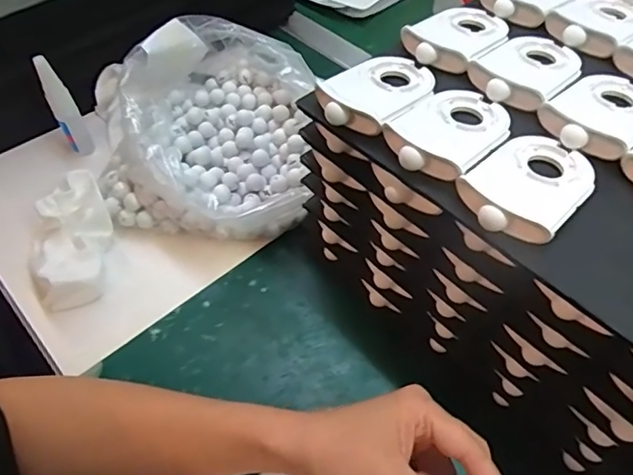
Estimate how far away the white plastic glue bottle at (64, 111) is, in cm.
53.2
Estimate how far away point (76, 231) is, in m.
0.453
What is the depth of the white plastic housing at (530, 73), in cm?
38.0
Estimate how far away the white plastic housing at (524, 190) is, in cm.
30.9
